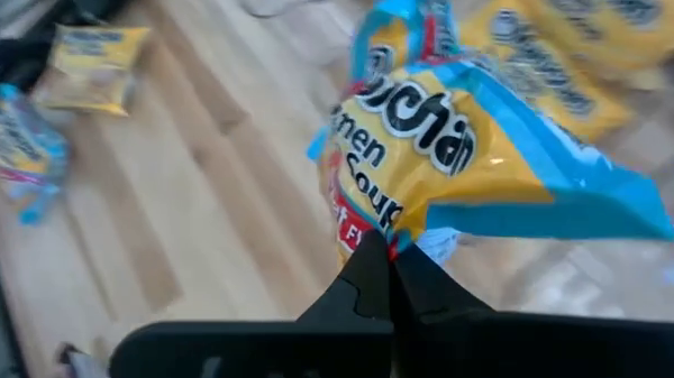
Hey, which is nearer the camera, the point at [282, 88] or the blue-and-yellow Maruchan noodle packet at [472, 162]?
=> blue-and-yellow Maruchan noodle packet at [472, 162]
depth from camera for the point at [151, 35]
Measure in mm.
=> 486
Range to the point at [583, 31]? Measure in mm.
=> 242
Check the photo: how much farther is the point at [334, 57] than the point at [347, 119]? Measure in mm.
=> 280
Camera distance of the point at [30, 137]? Measure in mm.
=> 457
What's the distance to the point at [302, 270] from the camera position? Measure in mm.
=> 356
